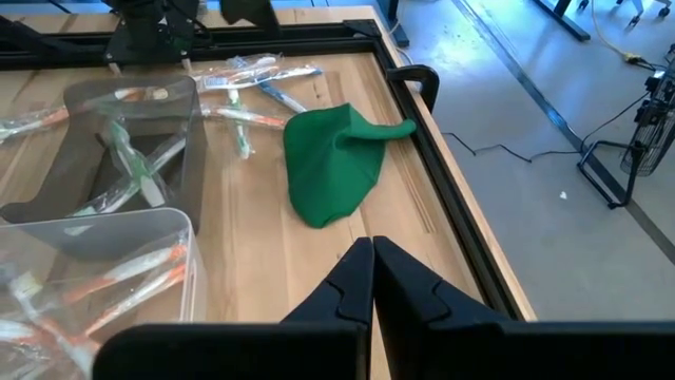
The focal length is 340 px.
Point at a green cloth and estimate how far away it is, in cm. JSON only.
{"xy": [332, 158], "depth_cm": 37.3}
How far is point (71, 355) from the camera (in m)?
0.225
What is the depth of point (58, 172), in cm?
33.3
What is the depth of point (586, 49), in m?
2.635
